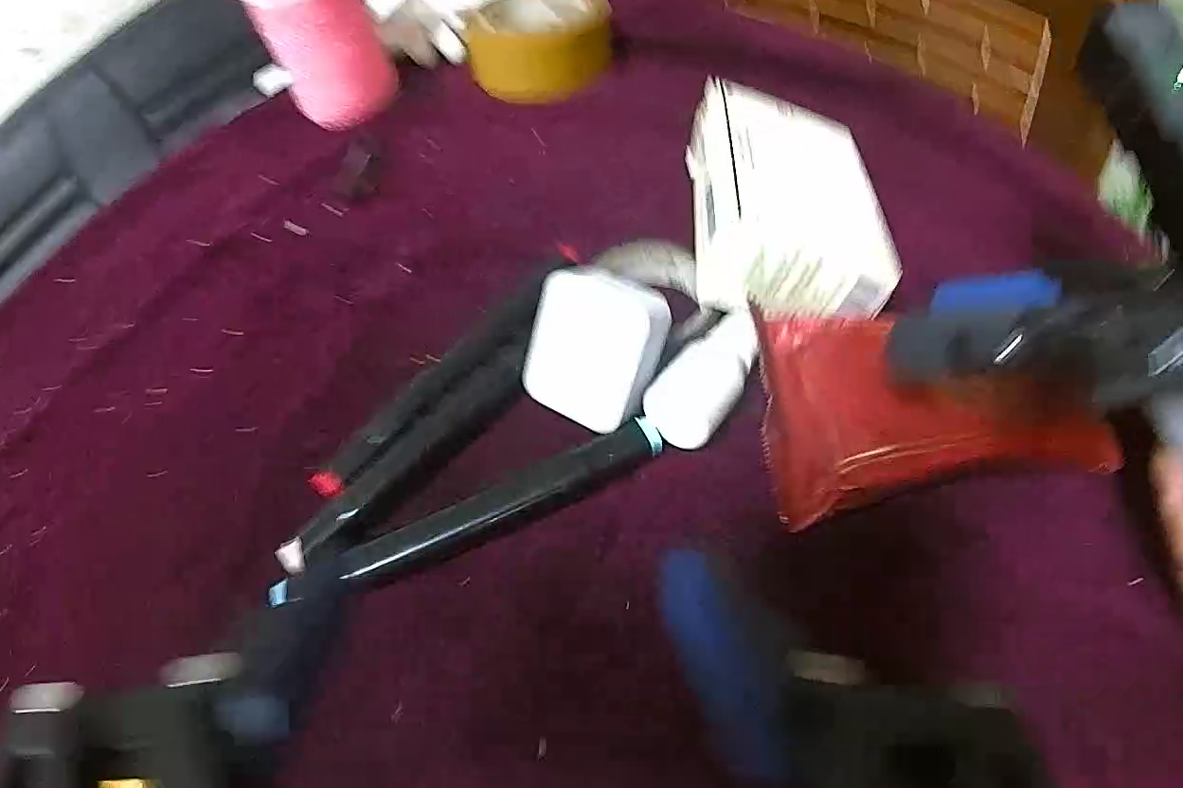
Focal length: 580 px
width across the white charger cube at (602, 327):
5 cm
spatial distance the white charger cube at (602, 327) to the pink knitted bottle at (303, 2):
34 cm
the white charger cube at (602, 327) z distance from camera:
20 cm
